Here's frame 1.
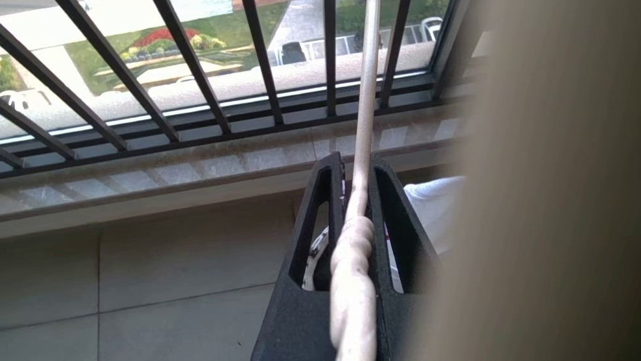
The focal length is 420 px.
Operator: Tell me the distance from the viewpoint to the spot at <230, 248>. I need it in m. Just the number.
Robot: 1.221
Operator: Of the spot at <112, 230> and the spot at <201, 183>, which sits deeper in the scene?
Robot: spot at <112, 230>
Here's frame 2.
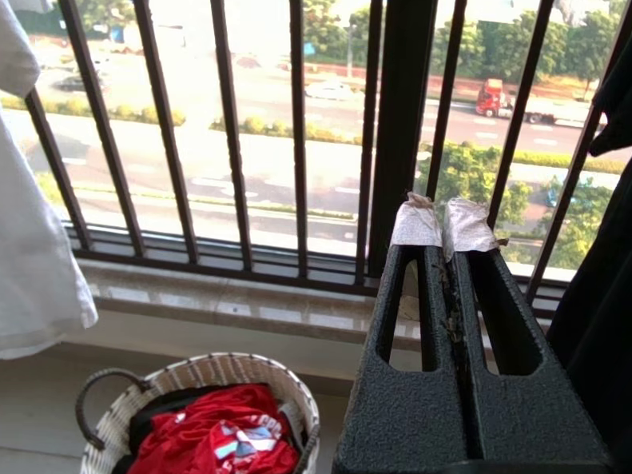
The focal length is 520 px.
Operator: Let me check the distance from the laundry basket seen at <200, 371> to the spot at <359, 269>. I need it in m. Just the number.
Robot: 0.382
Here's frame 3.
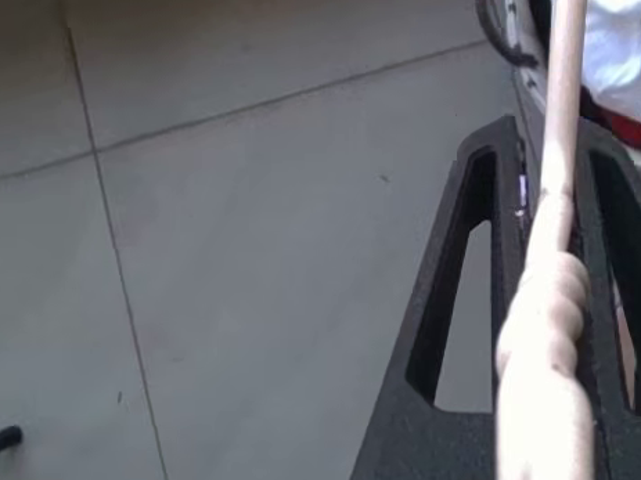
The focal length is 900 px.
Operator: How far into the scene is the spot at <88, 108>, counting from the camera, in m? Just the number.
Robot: 1.291
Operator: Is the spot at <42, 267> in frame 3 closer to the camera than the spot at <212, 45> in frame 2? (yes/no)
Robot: No
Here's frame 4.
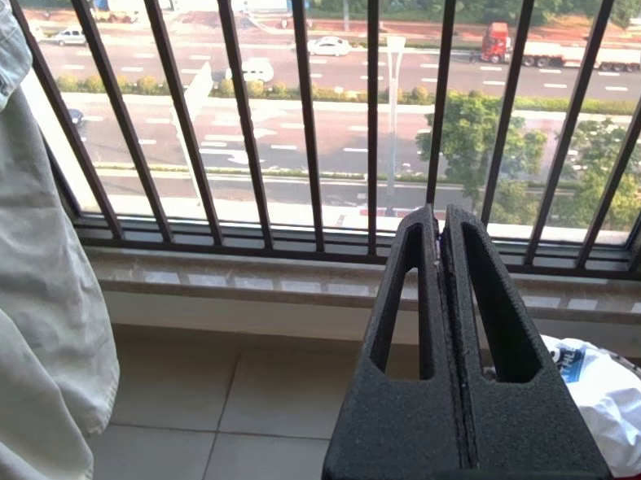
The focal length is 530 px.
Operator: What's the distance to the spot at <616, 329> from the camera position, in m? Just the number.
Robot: 1.236
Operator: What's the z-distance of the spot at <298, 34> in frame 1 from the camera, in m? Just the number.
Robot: 0.814
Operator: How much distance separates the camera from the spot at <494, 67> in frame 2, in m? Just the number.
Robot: 0.815
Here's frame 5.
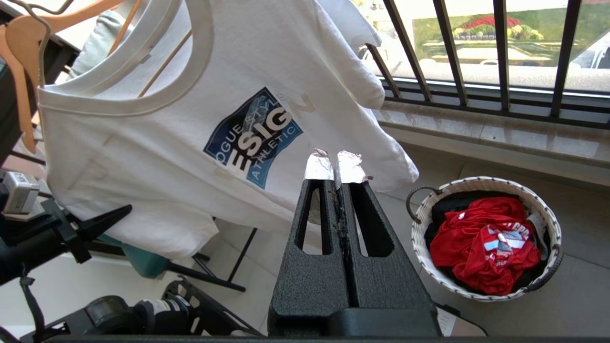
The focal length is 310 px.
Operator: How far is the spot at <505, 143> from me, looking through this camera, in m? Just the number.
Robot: 1.006
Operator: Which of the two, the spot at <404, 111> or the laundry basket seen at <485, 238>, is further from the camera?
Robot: spot at <404, 111>
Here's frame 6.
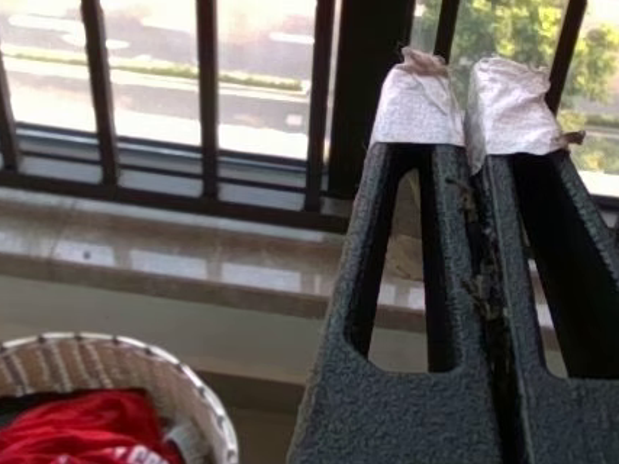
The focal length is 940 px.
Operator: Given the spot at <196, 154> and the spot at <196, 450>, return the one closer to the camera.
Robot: spot at <196, 450>
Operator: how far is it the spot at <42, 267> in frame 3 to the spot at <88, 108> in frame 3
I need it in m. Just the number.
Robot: 0.226
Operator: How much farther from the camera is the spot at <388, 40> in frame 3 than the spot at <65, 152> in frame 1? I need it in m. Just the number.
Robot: 0.218
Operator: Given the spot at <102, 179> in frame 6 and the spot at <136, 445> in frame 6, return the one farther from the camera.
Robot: spot at <102, 179> in frame 6
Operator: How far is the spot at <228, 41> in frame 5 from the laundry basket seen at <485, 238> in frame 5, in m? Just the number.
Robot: 0.803
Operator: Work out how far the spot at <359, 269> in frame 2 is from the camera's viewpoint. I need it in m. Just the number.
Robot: 1.146
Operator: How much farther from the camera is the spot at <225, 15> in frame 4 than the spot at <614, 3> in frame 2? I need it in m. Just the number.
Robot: 0.314
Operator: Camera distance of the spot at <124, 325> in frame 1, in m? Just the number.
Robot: 1.136
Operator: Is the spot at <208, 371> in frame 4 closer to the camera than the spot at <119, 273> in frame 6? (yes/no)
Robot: No
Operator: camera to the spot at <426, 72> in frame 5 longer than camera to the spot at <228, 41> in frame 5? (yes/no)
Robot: Yes
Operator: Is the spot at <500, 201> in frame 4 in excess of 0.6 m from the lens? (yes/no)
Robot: Yes
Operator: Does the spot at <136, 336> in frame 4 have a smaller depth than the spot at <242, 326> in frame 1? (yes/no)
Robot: No
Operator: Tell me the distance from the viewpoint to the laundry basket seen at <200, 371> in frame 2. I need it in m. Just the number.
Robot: 1.028
